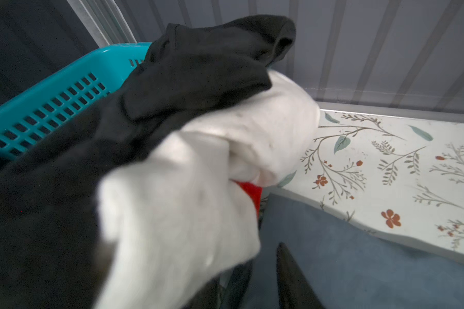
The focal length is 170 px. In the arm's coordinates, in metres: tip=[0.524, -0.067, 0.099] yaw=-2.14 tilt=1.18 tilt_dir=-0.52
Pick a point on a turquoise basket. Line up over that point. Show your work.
Turquoise basket: pixel (45, 106)
Going straight down, the gripper lands at: (256, 275)
Gap right in the picture ≈ -0.236 m
Gap up in the picture ≈ 0.153 m
Picture right, in the arm's axes = (cos(yaw), sin(yaw)) = (cos(-2.14), sin(-2.14)) = (-0.539, -0.842)
Picture up, in the arm's axes = (-sin(yaw), cos(yaw)) = (0.842, -0.539)
Move = gap right · picture right + gap up · picture up = -0.236 · (-0.539, -0.842) + 0.153 · (0.842, -0.539) = (0.256, 0.116) m
Target = tip + move = (0.524, -0.067) + (0.256, 0.116) = (0.780, 0.049) m
Distance to move = √(0.256² + 0.116²) = 0.281 m
Lined up before moving (within 0.02 m)? 0.281 ≥ 0.02, so no
